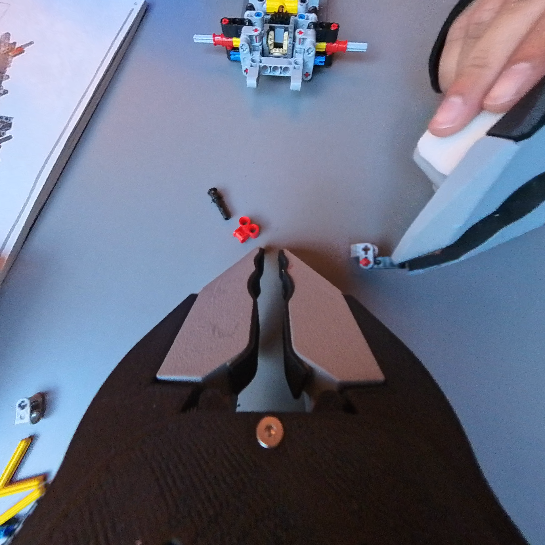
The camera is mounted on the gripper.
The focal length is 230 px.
Need depth of the open booklet at pixel [53, 88] from the camera. No need to be exact. Say it as you would aloud.
Seven inches

Guess how far the black pin at pixel [218, 203] is from the lens. No need to be exact. Say it as you would aloud.
Six inches

From this vantage point, how far off is the red two-holed connector at pixel [246, 229]? No need to be exact. Say it as you would aloud.
Six inches

Assess if point [244, 94] is at a larger distance from the camera than point [128, 255]. (Y/N)
Y

